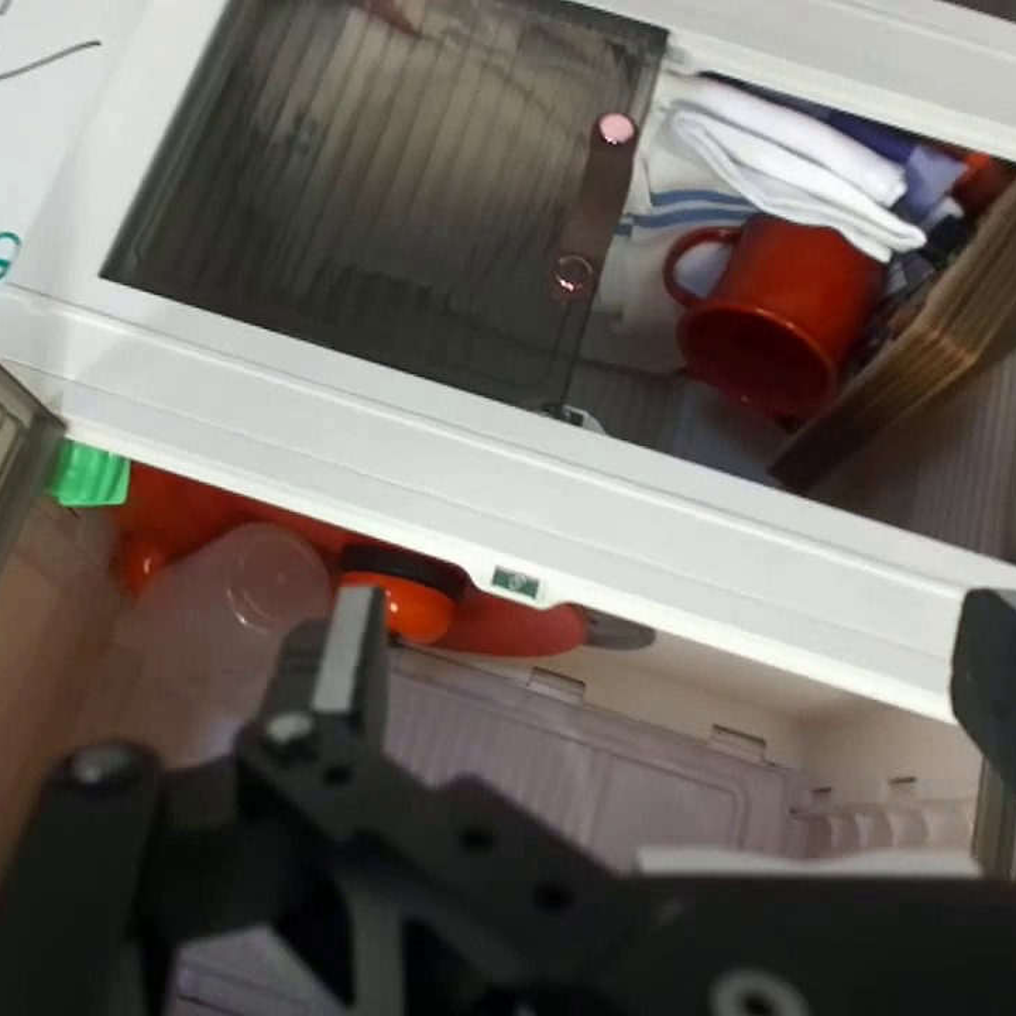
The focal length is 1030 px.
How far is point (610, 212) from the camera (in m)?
0.44
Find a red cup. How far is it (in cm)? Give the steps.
Location: (768, 333)
Opposite edges: (721, 391), (794, 224)
Size in the image = sqrt((794 - 721)^2 + (391 - 224)^2) = 182 px
Actual size: about 10.4 cm
Distance = focal length * actual size / size in the image = 1030 * 10.4 / 182 = 58.9 cm
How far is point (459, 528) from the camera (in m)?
0.40
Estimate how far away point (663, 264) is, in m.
0.59
